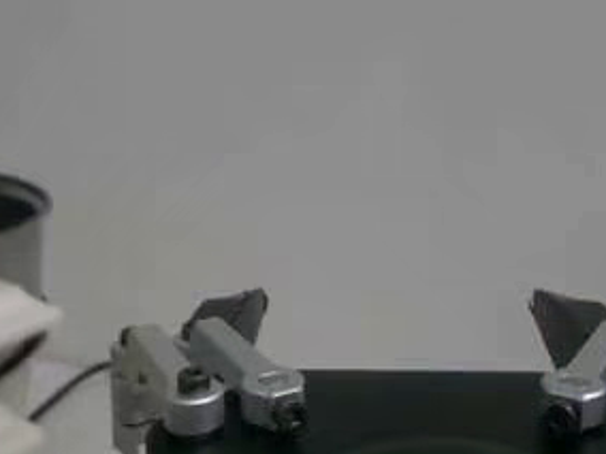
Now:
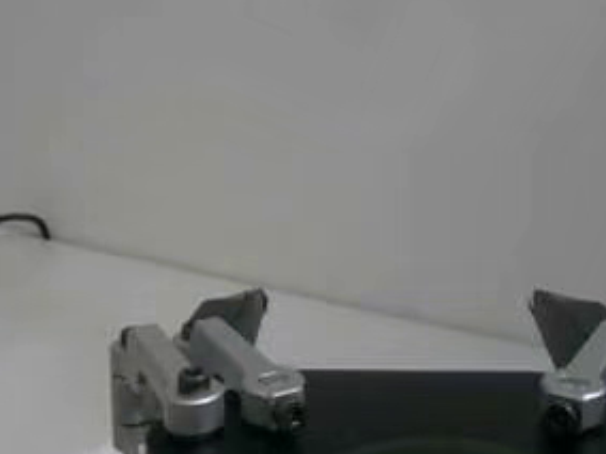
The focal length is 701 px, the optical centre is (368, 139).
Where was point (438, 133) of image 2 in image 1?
[548, 282]
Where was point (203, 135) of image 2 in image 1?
[297, 279]
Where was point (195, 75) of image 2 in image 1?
[287, 218]
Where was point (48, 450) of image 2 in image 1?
out of view
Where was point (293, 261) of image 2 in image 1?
hidden
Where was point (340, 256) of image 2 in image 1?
hidden
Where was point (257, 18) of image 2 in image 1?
[350, 160]
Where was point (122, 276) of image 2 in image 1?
hidden
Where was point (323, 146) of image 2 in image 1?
[423, 293]
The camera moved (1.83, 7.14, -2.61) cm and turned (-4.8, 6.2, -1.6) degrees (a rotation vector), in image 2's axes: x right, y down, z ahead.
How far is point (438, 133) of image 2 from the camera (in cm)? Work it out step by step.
Same point in image 1: (548, 282)
Lens distortion: small
With the camera's turn undone = (548, 282) rotated by (4.8, -6.2, 1.6) degrees = (464, 223)
Shift in y = 223 − 133 = 90 px
Pixels from centre = 223 − 139 = 84 px
Depth = (focal length × move down − pixels from centre × move ahead) ÷ shift = (701 × 7.14 − 84 × (-2.61)) ÷ 90 = (5005.14 − (-219.24)) ÷ 90 = 5224.38 ÷ 90 = 58.0 cm
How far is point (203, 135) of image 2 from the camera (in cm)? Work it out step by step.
Same point in image 1: (297, 279)
Lens distortion: small
With the camera's turn undone = (297, 279) rotated by (4.8, -6.2, 1.6) degrees = (218, 218)
Shift in y = 218 − 135 = 83 px
Pixels from centre = 218 − 139 = 79 px
Depth = (focal length × move down − pixels from centre × move ahead) ÷ shift = (701 × 7.14 − 79 × (-2.61)) ÷ 83 = (5005.14 − (-206.19)) ÷ 83 = 5211.33 ÷ 83 = 62.8 cm
